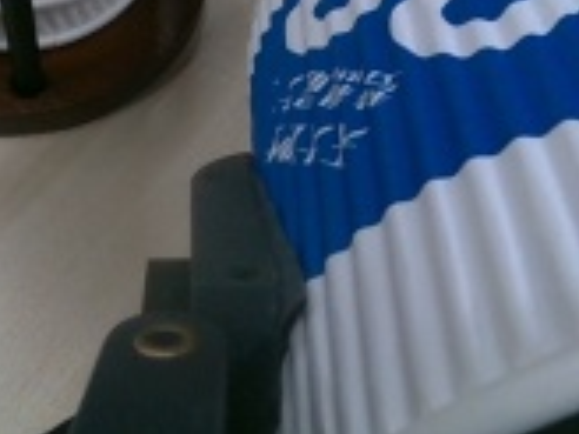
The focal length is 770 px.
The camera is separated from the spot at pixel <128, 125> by 19.0 cm.
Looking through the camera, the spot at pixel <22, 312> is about 16.6 cm away.
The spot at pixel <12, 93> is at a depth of 17.4 cm.
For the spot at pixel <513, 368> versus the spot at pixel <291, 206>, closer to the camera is the spot at pixel <513, 368>.
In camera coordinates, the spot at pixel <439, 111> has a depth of 8.3 cm.
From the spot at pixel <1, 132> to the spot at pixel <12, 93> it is 1.0 cm.
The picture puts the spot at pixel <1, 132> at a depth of 17.8 cm.
